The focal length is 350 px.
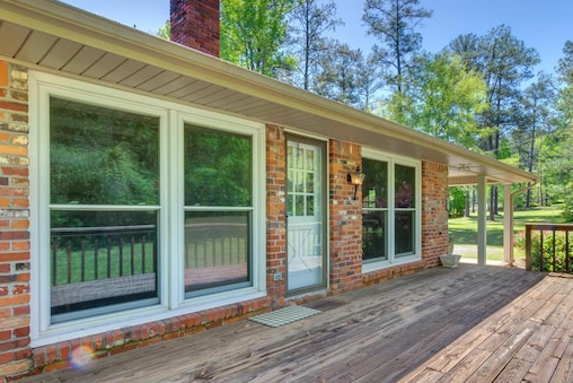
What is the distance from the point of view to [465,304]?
13.5 feet

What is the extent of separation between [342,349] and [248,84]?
2.21 m

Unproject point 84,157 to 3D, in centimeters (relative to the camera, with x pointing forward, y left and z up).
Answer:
(276, 149, 25)

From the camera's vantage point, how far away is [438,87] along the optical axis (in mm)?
13538

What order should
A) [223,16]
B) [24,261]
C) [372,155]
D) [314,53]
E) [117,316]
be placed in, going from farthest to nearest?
[314,53]
[223,16]
[372,155]
[117,316]
[24,261]

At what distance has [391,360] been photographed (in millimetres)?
2582

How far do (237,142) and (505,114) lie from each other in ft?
73.7

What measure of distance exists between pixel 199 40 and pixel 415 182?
4.37m

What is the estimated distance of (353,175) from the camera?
193 inches

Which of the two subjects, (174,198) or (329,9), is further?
(329,9)

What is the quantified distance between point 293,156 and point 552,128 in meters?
26.8

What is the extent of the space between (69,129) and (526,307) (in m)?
4.90

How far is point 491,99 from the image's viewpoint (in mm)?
20934

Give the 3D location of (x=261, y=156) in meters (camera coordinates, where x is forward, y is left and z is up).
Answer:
(3.84, 0.26, 0.37)

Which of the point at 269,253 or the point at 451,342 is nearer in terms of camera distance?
the point at 451,342

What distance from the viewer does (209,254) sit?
3.46m

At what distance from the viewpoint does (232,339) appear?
3.07m

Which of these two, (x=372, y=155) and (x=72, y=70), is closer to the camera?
(x=72, y=70)

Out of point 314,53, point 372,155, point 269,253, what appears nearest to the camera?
point 269,253

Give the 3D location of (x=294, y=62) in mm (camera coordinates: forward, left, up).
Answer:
(14752, -394, 5318)

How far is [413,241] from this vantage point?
6393 millimetres

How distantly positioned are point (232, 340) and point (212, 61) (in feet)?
7.28

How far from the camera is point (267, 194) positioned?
390 cm
